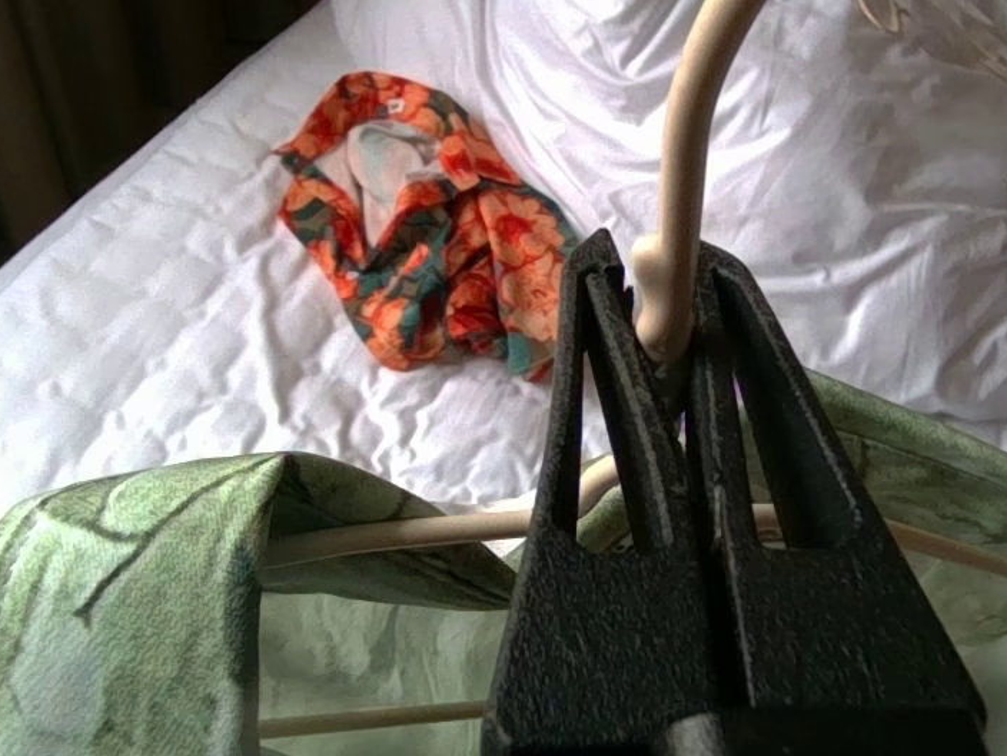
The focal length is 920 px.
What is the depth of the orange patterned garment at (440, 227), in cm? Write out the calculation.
Actual size ≈ 22.4 cm
Endpoints: (348, 314), (507, 166)
Size in the image = sqrt((507 - 348)^2 + (314 - 166)^2) = 217 px
Depth = focal length * actual size / size in the image = 920 * 22.4 / 217 = 95.0 cm
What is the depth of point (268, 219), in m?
1.005
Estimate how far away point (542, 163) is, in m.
0.963
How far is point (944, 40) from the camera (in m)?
0.961
